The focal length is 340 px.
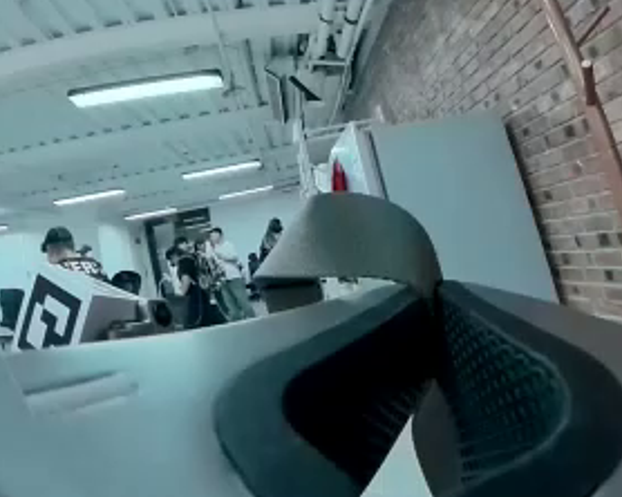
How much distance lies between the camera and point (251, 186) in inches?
179.88

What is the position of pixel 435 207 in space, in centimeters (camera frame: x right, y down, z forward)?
(34.9, -10.8, 93.5)

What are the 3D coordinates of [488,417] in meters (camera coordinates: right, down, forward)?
(0.044, 0.050, 0.088)

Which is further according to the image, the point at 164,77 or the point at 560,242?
the point at 164,77

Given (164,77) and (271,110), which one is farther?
(271,110)

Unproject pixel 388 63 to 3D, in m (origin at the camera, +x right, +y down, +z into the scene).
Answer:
(0.463, -1.230, 2.019)

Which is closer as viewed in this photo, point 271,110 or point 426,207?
point 426,207

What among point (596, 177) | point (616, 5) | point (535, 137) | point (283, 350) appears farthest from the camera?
point (535, 137)

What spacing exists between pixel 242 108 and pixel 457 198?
348.2 cm

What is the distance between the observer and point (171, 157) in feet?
14.74

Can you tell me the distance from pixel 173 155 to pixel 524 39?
4.45 metres

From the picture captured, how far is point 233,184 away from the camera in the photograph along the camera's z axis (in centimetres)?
460.5

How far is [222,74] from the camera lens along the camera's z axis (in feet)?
8.13

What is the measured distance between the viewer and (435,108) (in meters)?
1.54

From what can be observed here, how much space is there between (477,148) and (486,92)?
33.9 cm

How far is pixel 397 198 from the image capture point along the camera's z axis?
3.059 ft

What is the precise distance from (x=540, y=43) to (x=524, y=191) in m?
0.50

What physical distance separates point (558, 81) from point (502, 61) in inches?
10.98

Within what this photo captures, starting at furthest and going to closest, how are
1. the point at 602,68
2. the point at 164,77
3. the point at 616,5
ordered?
1. the point at 164,77
2. the point at 602,68
3. the point at 616,5

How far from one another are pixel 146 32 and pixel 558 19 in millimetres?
2650

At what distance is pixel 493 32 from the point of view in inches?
35.26

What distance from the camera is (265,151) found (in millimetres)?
4289

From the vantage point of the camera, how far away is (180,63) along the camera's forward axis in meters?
2.82
